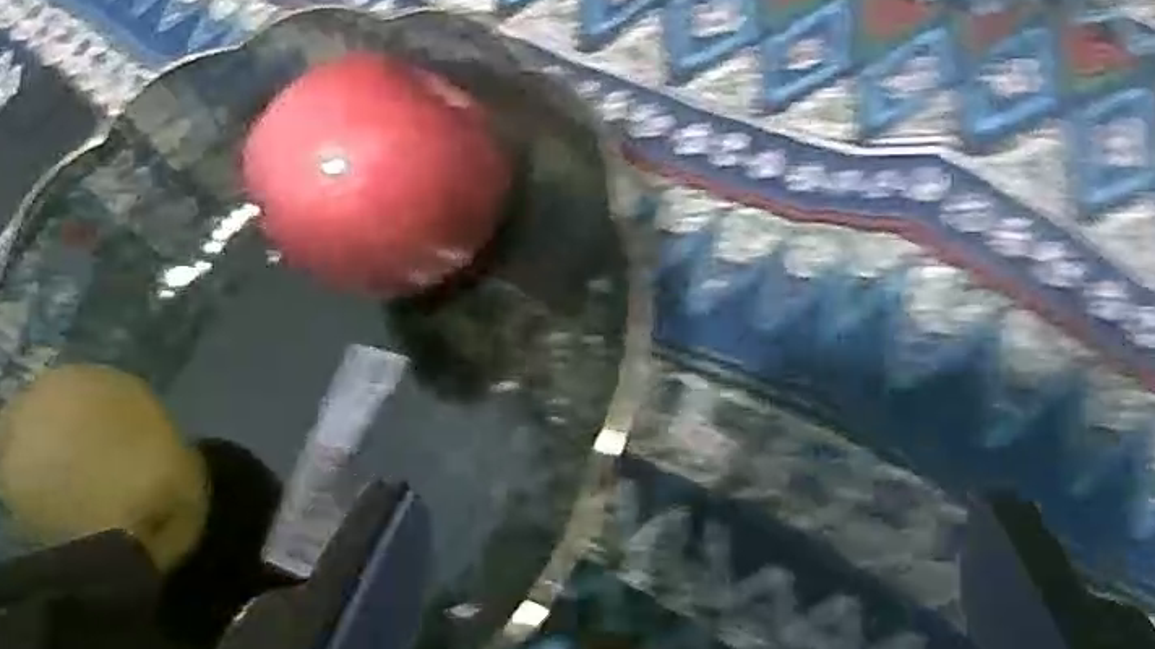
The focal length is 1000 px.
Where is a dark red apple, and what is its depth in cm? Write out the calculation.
Position in the image: (377, 174)
Edge pixels: (309, 270), (445, 78)
Size in the image = sqrt((445 - 309)^2 + (270 - 78)^2) = 235 px
Real size ≈ 6.6 cm
Depth = focal length * real size / size in the image = 1000 * 6.6 / 235 = 28.1 cm
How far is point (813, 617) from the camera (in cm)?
21.7
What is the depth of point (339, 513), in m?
0.274
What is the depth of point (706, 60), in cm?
31.9
